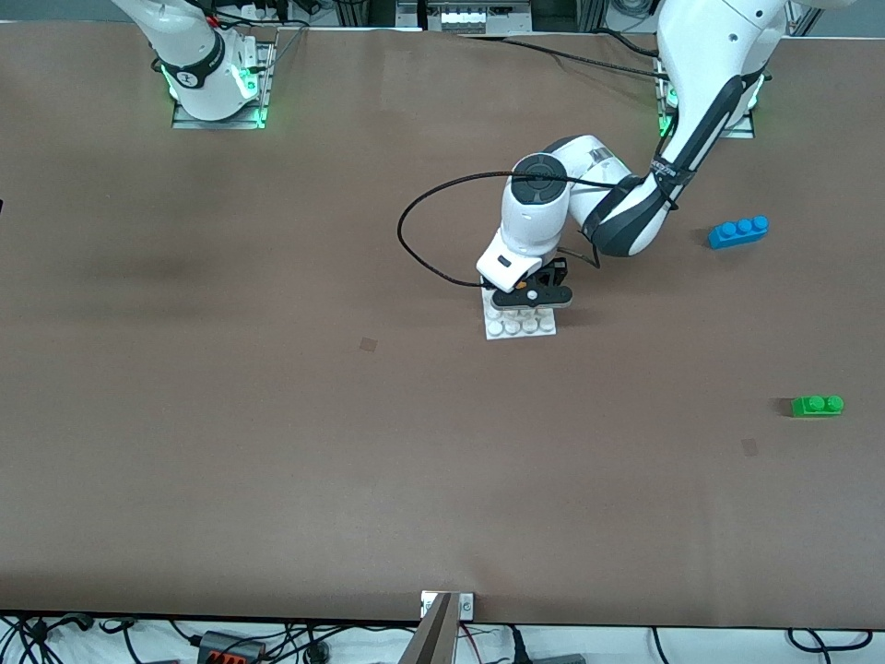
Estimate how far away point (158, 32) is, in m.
1.063
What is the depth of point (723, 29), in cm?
64.0
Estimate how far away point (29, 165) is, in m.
1.239
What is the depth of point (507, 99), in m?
1.274
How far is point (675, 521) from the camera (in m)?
1.008
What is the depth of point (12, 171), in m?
1.231
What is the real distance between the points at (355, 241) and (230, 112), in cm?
41.5
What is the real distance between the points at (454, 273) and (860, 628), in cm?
89.7
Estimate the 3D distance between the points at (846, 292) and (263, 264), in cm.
111.6
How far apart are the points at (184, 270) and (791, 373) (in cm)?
115.2
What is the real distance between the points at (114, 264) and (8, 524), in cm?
48.7
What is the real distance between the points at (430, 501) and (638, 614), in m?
0.377
